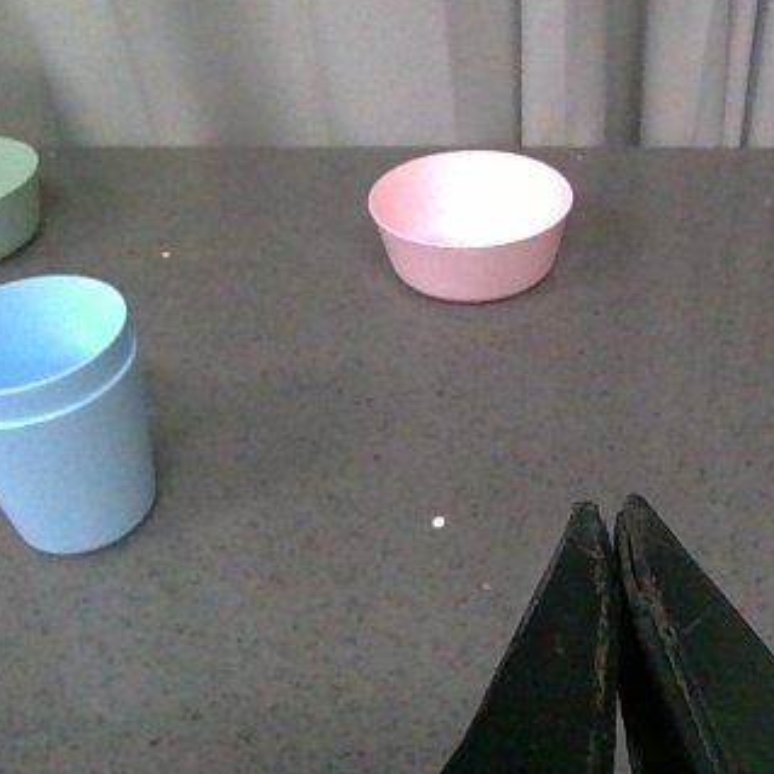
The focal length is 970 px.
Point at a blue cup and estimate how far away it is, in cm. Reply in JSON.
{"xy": [52, 452], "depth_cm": 36.1}
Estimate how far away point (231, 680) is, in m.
0.35
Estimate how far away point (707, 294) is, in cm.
56.7
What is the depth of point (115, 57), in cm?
71.1
